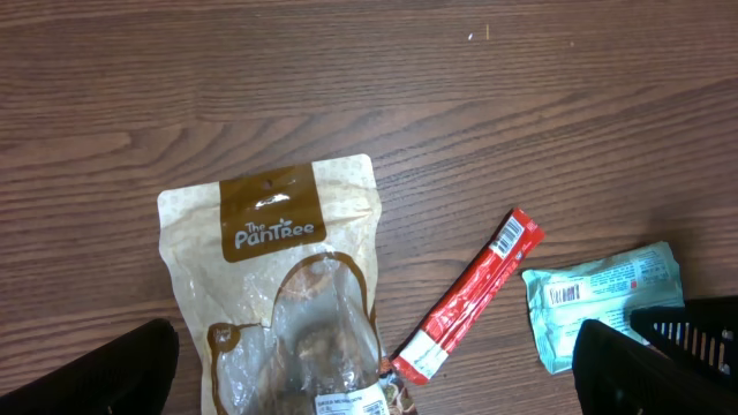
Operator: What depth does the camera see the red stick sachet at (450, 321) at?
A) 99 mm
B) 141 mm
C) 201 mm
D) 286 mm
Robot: D
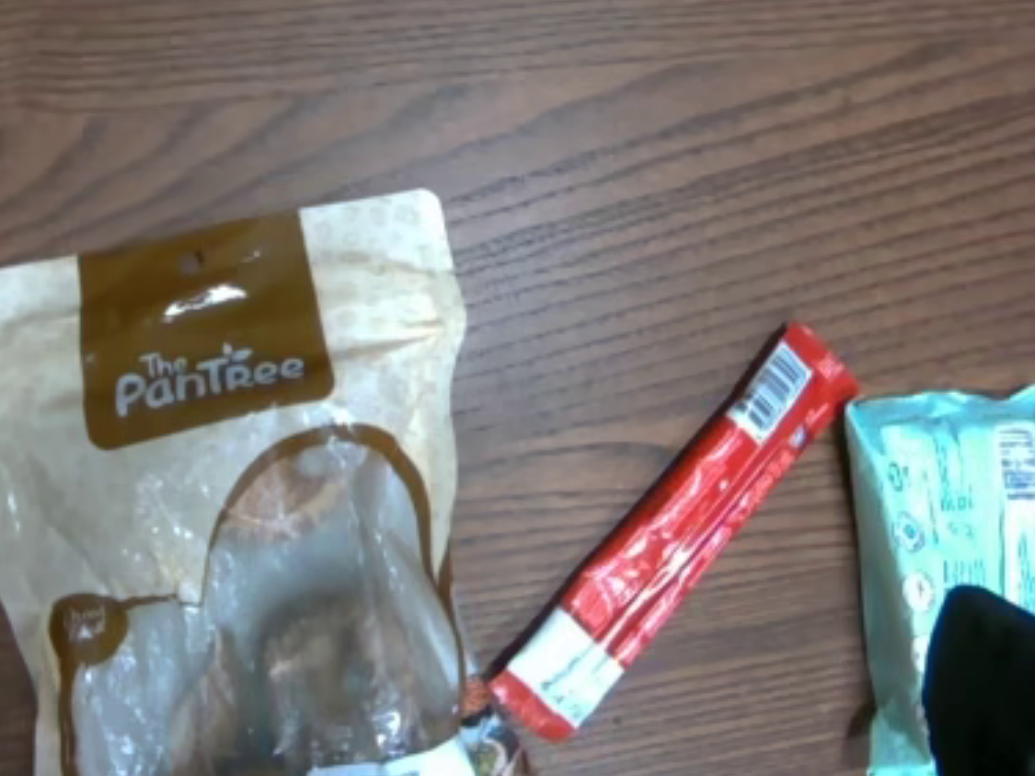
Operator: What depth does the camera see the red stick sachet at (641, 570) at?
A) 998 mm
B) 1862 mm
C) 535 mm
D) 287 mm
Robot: D
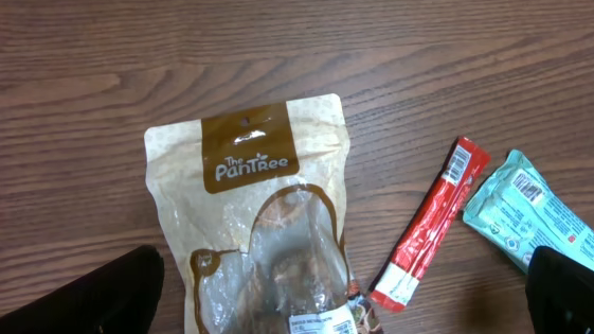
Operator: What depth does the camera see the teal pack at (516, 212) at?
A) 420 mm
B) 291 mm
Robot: B
